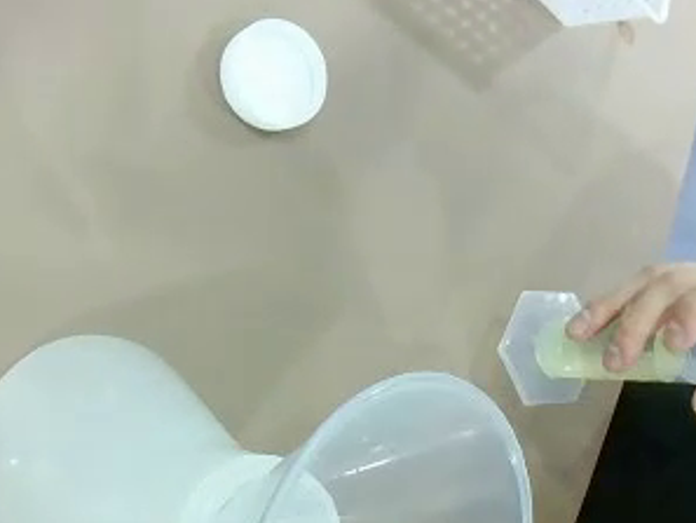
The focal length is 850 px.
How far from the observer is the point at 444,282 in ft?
1.541

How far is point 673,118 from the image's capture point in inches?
24.16

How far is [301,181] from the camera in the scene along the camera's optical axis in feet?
1.381

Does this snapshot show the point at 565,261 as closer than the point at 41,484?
No

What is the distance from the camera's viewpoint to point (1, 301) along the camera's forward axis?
1.098ft

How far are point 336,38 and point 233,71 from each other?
0.070 metres

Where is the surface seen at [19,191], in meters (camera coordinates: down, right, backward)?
(-0.032, -0.137, -0.342)

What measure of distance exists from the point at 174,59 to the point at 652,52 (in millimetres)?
382

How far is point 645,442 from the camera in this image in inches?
21.62

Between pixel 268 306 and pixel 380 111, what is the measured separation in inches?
4.90

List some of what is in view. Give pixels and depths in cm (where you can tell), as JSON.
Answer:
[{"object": "small white disc", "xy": [275, 73], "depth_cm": 40.8}, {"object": "clear funnel", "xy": [415, 507]}, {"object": "frosted conical flask", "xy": [76, 484]}]

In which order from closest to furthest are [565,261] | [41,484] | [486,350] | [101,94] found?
[41,484], [101,94], [486,350], [565,261]

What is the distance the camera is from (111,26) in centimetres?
37.0

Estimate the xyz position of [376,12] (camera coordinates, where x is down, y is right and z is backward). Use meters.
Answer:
(-0.136, 0.017, -0.455)

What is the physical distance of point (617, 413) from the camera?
1.882 feet

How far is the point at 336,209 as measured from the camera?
0.431m

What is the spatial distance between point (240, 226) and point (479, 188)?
0.156 meters

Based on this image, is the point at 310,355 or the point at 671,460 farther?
the point at 671,460
